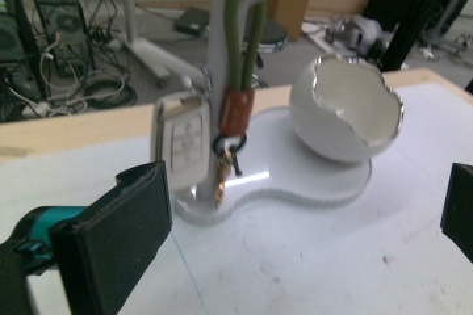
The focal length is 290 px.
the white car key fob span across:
0.038 meters
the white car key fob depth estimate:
0.177 meters
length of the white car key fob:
0.066 meters
